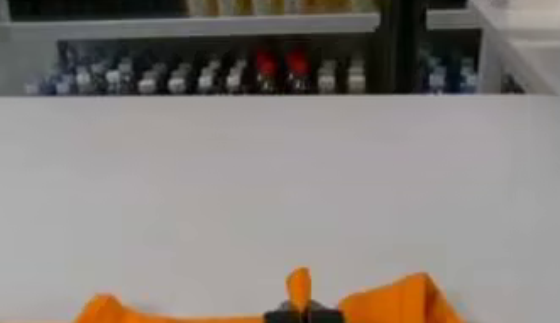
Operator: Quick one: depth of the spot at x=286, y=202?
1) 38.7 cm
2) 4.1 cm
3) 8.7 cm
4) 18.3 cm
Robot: 1
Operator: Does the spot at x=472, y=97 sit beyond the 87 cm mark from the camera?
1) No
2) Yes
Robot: 1
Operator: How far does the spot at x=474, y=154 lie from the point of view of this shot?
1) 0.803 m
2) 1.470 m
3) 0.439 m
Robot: 3
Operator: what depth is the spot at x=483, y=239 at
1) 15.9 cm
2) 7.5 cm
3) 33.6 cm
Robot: 3
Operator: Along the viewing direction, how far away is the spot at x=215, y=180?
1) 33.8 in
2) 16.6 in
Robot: 2
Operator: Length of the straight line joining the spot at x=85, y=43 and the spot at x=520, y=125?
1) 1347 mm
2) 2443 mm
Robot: 1
